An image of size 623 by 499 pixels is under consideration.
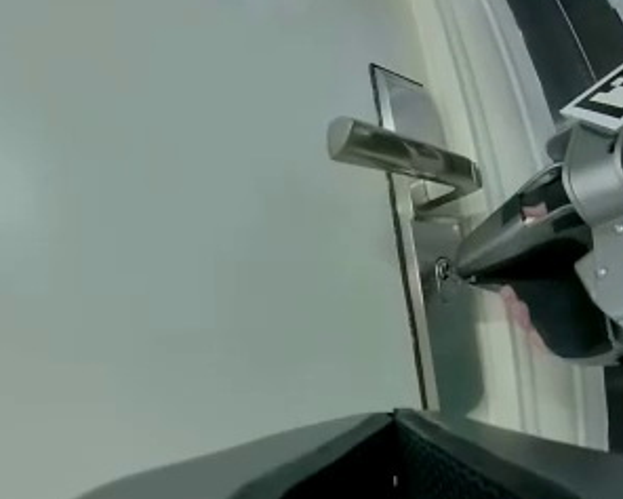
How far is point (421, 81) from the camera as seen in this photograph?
296mm

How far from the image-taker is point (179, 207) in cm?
17.4

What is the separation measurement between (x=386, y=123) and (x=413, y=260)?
11.9 centimetres

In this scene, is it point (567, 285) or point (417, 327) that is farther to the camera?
point (417, 327)

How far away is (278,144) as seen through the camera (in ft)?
0.685

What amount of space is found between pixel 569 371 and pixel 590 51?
0.654 metres

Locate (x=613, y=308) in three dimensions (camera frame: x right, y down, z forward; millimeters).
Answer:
(111, 22, 84)

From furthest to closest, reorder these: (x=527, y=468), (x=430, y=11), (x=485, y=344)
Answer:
(x=430, y=11)
(x=485, y=344)
(x=527, y=468)

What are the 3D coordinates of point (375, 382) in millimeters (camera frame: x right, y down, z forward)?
(41, 90, 200)

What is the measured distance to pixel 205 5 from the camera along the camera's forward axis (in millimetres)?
204

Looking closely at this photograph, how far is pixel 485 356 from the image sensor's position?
0.800ft

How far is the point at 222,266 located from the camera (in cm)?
17.7

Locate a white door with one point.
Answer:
(91, 184)

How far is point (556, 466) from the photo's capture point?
5.1cm

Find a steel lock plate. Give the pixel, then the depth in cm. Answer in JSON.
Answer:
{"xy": [417, 228], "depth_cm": 23.7}

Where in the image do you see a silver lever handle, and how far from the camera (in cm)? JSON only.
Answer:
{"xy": [405, 152], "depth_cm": 16.4}

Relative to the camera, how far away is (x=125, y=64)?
0.173m

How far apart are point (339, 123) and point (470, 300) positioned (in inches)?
7.40

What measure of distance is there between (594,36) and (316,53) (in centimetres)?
66.1

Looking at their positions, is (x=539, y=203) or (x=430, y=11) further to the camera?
(x=430, y=11)
